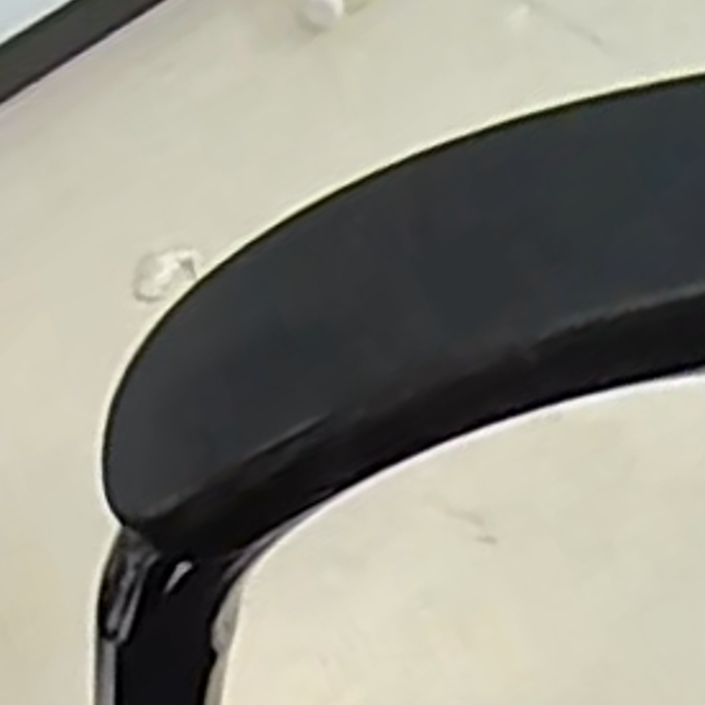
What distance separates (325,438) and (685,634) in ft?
2.382

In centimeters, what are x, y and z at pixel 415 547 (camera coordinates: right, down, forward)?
(3.6, 11.4, 91.6)

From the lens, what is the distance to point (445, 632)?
0.905 meters

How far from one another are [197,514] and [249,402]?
0.020 metres

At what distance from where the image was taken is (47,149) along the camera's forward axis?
45.90 inches

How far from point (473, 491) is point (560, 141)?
0.704 metres

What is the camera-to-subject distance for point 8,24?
1.137 m

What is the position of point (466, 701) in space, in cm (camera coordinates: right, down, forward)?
(6.4, 19.6, 89.0)

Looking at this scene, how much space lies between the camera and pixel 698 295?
0.211 m

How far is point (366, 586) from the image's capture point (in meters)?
0.906

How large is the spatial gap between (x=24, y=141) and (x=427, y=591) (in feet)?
1.626

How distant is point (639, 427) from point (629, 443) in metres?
0.011

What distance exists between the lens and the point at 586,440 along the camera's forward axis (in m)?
0.953

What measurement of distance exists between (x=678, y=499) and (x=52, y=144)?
1.779 feet

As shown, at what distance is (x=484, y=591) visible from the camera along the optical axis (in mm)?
915

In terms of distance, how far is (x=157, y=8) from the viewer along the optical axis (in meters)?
1.231

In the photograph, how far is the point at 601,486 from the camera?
37.19 inches

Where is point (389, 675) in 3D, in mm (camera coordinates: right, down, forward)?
(21, 182, 889)
